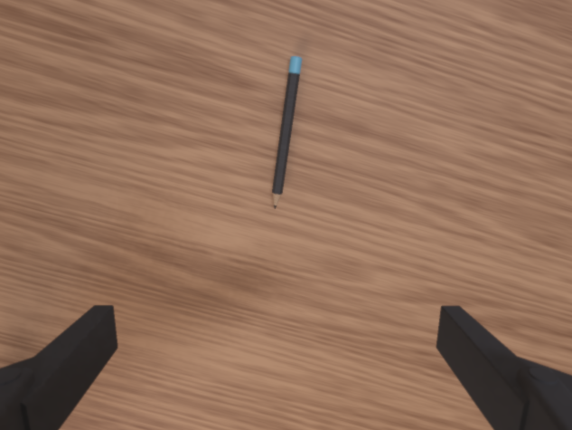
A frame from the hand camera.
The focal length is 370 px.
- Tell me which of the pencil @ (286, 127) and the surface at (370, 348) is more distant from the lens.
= surface at (370, 348)
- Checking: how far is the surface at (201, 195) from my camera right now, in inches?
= 15.1
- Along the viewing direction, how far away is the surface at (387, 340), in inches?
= 16.9
